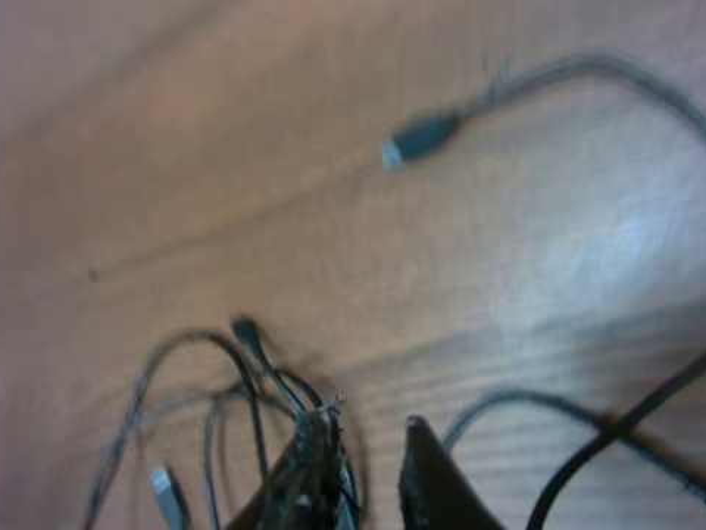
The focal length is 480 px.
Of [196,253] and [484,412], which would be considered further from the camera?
[196,253]

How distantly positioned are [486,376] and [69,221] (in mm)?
393

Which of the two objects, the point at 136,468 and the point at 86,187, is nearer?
the point at 136,468

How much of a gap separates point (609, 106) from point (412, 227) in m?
0.107

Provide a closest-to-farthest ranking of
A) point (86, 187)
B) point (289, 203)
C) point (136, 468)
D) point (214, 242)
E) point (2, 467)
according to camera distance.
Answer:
point (289, 203)
point (214, 242)
point (136, 468)
point (86, 187)
point (2, 467)

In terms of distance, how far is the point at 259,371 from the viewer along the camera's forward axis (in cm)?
30.6

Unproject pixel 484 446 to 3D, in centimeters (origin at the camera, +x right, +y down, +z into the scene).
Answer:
(6.3, 8.7, 22.6)

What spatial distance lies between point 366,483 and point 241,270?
0.501 ft

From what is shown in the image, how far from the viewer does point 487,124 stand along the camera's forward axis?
0.233 m

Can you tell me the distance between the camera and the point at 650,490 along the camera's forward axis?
0.188m

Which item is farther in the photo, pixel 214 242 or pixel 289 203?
pixel 214 242

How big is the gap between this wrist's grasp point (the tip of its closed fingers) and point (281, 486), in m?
0.032

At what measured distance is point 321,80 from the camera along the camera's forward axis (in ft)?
0.954

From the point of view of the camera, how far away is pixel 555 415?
0.209 m

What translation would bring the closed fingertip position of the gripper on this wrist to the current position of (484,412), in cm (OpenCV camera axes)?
(5.8, 3.7, 13.2)

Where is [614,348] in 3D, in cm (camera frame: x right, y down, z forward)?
(11.2, 3.6, 19.7)

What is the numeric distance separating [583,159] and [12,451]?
21.75 inches

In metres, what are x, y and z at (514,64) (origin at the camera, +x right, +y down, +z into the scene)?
(0.078, -0.098, 0.227)

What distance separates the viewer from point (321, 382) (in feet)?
0.917

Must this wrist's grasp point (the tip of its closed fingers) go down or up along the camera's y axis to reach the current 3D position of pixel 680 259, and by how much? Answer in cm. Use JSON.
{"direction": "up", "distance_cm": 3.6}

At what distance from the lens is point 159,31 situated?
14.65 inches

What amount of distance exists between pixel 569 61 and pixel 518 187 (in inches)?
2.42

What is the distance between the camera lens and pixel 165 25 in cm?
36.8

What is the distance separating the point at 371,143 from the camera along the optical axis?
26.9 centimetres

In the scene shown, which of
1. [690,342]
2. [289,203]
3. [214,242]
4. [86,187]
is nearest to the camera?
[690,342]

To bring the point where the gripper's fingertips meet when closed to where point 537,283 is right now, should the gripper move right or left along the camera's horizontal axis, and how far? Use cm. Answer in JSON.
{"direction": "right", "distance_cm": 8.0}

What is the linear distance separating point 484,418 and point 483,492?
0.035 m
